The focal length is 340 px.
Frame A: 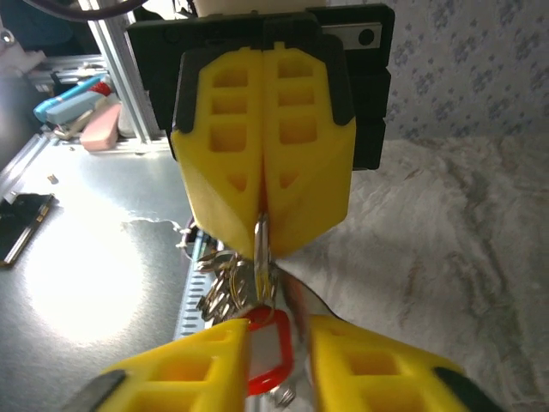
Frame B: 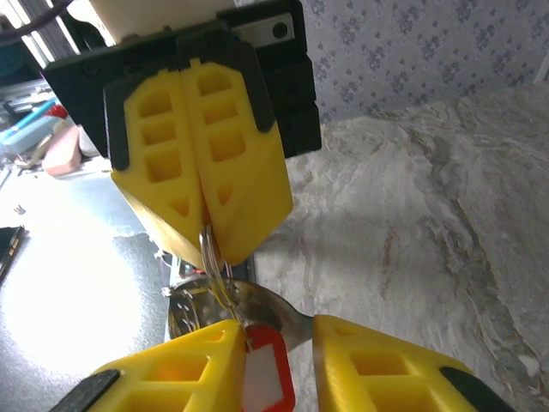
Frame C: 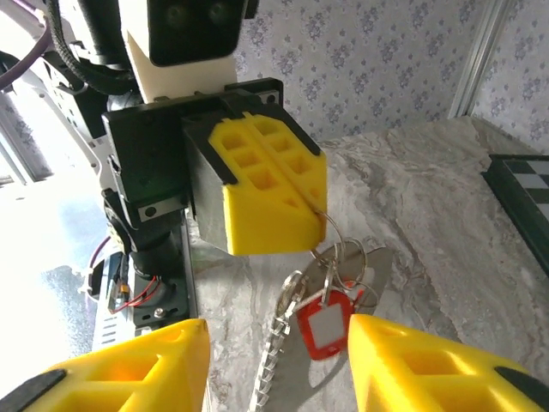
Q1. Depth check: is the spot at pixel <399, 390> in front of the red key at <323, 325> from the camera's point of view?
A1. Yes

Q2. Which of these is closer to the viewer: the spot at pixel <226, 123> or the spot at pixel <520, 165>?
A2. The spot at pixel <226, 123>

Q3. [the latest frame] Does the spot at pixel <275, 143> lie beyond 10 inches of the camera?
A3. No

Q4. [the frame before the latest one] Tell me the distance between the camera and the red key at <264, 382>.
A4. About 3.6 inches

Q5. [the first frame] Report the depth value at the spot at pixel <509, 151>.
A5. About 26.1 inches

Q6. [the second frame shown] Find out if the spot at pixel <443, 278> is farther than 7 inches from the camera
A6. Yes

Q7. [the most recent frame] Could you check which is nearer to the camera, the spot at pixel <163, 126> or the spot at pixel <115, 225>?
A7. The spot at pixel <163, 126>

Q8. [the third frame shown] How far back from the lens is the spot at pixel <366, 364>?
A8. About 3.2 inches

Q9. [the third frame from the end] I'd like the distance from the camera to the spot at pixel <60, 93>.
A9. About 40.7 inches

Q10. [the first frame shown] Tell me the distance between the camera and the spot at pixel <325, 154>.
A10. About 3.4 inches

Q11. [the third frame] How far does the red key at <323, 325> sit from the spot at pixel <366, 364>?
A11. About 2.0 inches

